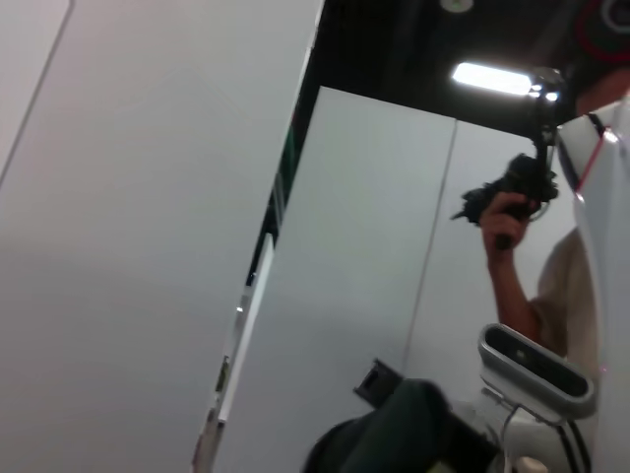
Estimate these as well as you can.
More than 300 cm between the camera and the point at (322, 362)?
no
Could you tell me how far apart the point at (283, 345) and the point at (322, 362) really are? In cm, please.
10.9 cm
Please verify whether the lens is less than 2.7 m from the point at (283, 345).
yes
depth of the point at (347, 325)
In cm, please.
158.9 cm
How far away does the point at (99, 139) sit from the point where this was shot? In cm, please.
94.5 cm
